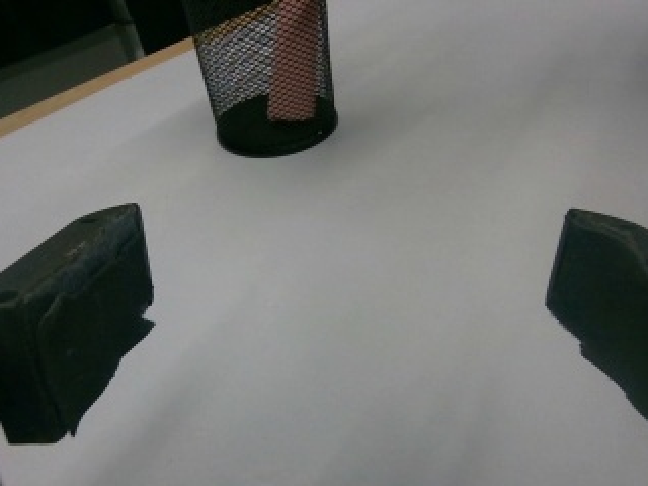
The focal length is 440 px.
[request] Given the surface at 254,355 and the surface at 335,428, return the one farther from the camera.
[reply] surface at 254,355
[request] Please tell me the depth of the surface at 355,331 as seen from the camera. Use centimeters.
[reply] 17.0
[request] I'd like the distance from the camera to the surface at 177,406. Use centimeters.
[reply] 15.3
